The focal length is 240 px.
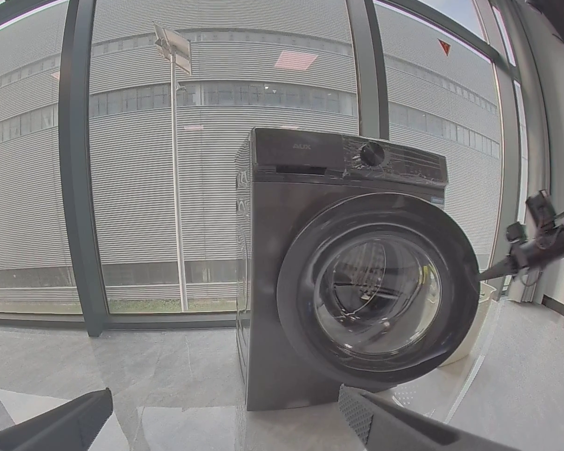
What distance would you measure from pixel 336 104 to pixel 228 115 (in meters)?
0.56

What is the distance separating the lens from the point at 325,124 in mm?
1238

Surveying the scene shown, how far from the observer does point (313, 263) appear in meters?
0.59

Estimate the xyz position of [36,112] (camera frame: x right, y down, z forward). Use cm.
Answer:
(-116.7, -66.2, 78.5)

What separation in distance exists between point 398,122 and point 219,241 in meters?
1.13

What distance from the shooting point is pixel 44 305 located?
2.966 feet

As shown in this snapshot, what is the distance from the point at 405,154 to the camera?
634 mm

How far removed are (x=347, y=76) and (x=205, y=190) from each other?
97.6 cm

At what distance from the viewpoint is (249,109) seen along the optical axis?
112.4cm

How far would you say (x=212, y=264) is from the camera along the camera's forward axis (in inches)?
46.03

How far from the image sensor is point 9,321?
0.77m

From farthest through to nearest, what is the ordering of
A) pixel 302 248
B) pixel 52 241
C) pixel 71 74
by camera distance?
pixel 52 241
pixel 71 74
pixel 302 248

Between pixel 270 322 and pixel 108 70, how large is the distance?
1346mm

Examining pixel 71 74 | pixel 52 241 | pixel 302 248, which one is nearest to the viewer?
pixel 302 248

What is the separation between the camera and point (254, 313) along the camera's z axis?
57.3 cm

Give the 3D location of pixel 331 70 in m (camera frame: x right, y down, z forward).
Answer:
(0.288, -0.813, 1.216)

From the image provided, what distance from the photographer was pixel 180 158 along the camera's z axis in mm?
1064

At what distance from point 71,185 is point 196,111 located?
2.179 feet

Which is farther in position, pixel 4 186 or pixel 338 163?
pixel 4 186

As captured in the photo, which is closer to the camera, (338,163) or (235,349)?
(338,163)

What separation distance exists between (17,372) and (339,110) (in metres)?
2.00

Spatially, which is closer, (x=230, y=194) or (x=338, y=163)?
(x=338, y=163)

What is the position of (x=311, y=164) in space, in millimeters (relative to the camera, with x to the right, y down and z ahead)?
(66, -136, 552)
